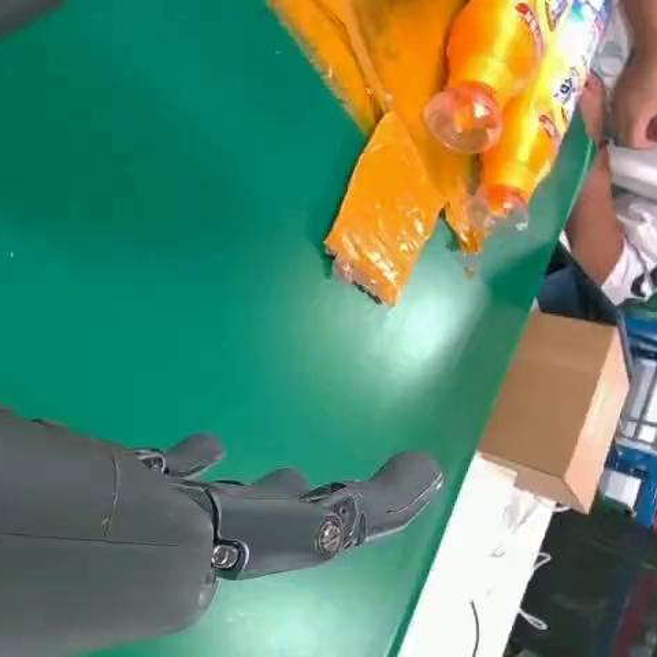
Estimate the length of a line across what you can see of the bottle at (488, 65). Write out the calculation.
Actual size ≈ 7.0 cm
Edges: (447, 46), (527, 83)
Size in pixels = √((527 - 447)² + (83 - 46)²) = 88 px
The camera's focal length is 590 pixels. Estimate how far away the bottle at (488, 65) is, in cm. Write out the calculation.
Depth = focal length · actual size / size in pixels = 590 · 7.0 / 88 = 46.9 cm
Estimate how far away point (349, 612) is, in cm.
61.0
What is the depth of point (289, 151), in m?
0.397
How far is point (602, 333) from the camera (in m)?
0.734
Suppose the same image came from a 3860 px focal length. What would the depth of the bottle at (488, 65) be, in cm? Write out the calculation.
Depth = focal length · actual size / size in pixels = 3860 · 7.0 / 88 = 307.0 cm
